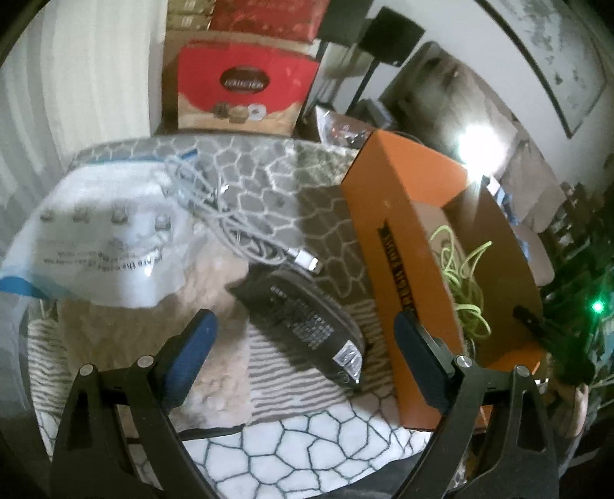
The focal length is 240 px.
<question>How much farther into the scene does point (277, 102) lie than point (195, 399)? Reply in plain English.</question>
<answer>Along the viewing axis, point (277, 102) lies beyond point (195, 399) by 15.8 inches.</answer>
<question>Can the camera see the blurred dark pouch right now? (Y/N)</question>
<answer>Y</answer>
